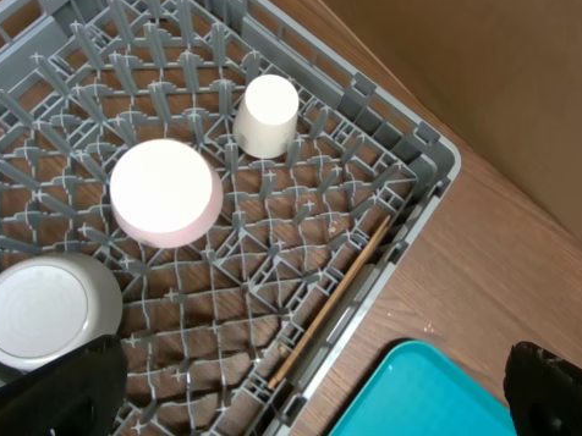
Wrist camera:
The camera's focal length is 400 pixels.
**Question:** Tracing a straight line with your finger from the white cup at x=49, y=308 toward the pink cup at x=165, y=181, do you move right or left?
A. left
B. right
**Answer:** B. right

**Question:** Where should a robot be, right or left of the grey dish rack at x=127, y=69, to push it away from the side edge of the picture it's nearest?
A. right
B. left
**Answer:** B. left

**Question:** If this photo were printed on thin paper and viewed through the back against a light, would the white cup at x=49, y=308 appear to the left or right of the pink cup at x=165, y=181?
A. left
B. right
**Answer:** B. right

